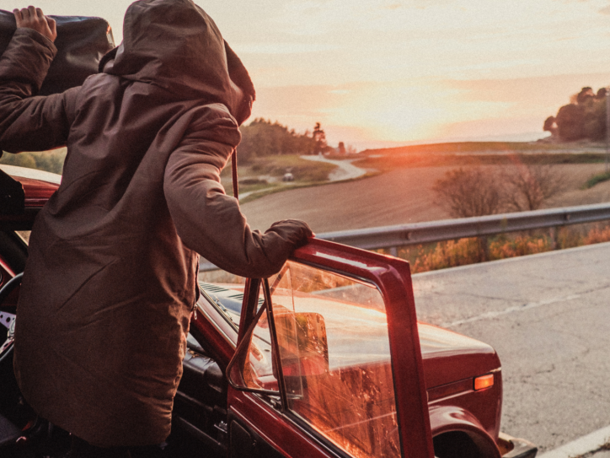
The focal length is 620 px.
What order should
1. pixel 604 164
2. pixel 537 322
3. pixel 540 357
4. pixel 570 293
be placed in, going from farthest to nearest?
1. pixel 604 164
2. pixel 570 293
3. pixel 537 322
4. pixel 540 357

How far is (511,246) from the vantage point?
11119mm

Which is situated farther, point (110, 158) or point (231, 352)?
point (231, 352)

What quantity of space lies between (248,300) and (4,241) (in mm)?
2281

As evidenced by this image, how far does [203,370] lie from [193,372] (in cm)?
9

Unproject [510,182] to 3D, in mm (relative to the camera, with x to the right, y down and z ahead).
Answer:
(6498, -1469, 19125)

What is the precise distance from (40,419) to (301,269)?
79.9 inches

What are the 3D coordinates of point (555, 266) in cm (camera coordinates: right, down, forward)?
(397, 59, 953)

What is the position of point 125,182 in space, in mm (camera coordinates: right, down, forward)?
(-517, -134, 1828)

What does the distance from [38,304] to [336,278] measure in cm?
103

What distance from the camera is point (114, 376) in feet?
6.10

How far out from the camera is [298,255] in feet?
5.08

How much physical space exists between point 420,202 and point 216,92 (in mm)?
27822

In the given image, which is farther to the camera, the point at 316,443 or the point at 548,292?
the point at 548,292

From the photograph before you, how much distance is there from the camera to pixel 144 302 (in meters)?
1.83

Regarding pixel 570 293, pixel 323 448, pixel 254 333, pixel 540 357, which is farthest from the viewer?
pixel 570 293

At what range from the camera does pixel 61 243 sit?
6.20ft

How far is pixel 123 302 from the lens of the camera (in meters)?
1.81

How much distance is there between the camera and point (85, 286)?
6.03 feet

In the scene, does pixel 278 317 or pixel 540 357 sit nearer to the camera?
pixel 278 317

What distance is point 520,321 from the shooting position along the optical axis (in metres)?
6.44

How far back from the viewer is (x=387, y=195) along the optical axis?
106 feet

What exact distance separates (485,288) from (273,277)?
22.2 ft
